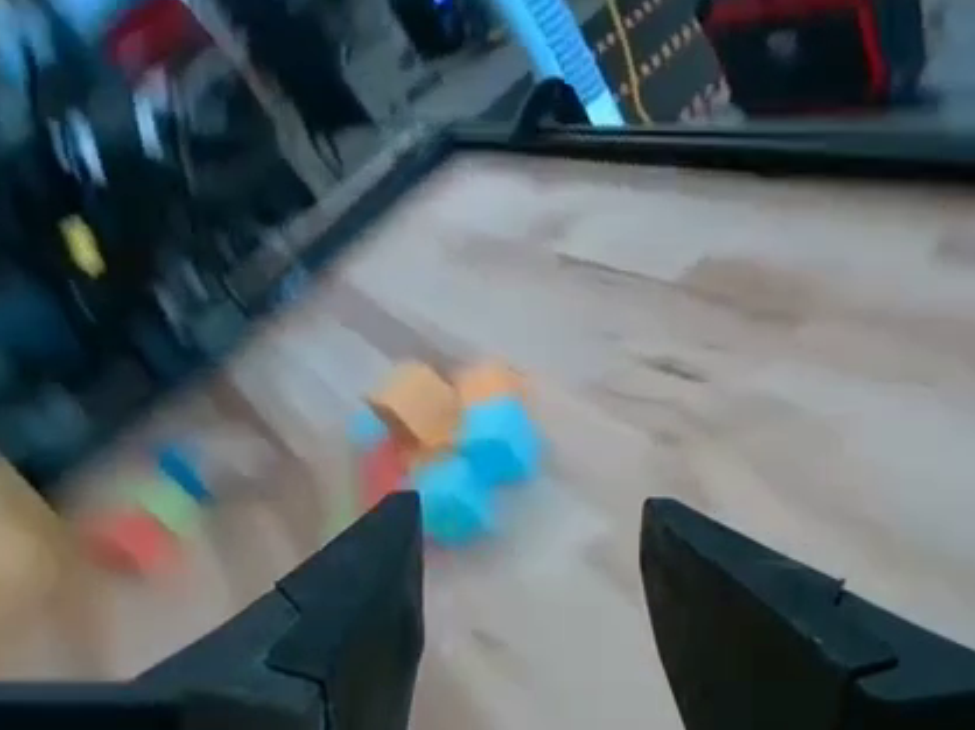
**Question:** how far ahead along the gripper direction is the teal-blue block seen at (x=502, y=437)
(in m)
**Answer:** The teal-blue block seen at (x=502, y=437): 0.240 m.

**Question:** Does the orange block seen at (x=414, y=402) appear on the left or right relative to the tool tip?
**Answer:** The orange block seen at (x=414, y=402)? left.

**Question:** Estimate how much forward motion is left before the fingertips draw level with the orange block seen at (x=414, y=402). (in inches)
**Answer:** Around 10.3 in forward.

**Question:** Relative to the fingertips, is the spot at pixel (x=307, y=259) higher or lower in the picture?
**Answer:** In the picture, the spot at pixel (x=307, y=259) appears higher than the fingertips.

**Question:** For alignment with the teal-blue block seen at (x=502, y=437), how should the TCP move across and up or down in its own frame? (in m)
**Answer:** Go 0.007 m right and 0.091 m down.

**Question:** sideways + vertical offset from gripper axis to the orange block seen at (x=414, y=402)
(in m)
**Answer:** Move the gripper 0.037 m left and 0.081 m down.

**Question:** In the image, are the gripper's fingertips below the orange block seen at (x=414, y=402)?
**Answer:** Yes.

